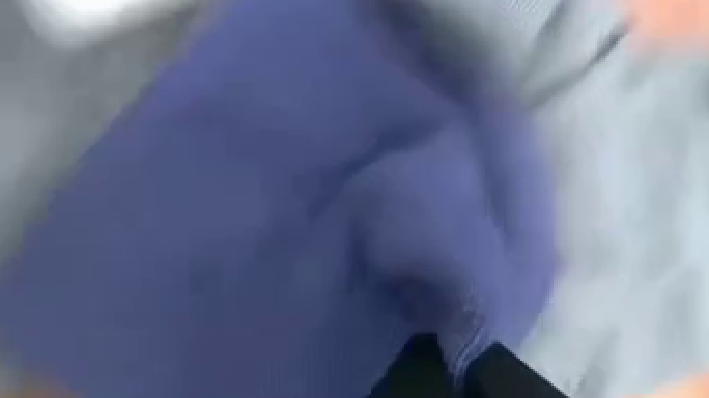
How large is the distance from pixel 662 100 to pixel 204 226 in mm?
117

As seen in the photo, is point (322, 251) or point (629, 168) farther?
point (629, 168)

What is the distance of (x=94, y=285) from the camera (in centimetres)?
11.8

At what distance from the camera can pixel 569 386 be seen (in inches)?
5.75

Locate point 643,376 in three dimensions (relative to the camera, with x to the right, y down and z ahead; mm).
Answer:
(72, 44, 159)

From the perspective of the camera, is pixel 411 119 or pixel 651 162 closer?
pixel 411 119

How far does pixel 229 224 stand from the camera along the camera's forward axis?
0.12 m

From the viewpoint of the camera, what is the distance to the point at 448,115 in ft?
0.42

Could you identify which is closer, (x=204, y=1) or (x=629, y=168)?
(x=204, y=1)

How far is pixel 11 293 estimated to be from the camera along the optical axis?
0.12m

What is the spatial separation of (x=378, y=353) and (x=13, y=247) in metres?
0.07

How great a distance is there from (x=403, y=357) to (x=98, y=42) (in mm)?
73

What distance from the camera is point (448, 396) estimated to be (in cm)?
7.7

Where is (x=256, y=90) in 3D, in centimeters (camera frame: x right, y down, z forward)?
(-1.7, -1.9, 12.1)

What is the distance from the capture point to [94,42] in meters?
0.12

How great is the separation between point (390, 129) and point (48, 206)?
0.06m

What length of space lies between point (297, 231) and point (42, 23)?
0.175 feet

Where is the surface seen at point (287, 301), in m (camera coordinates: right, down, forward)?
(-0.012, 0.019, 0.124)

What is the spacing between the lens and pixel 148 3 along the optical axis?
4.55 inches

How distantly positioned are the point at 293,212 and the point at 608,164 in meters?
0.07

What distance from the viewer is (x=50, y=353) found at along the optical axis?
0.386 feet
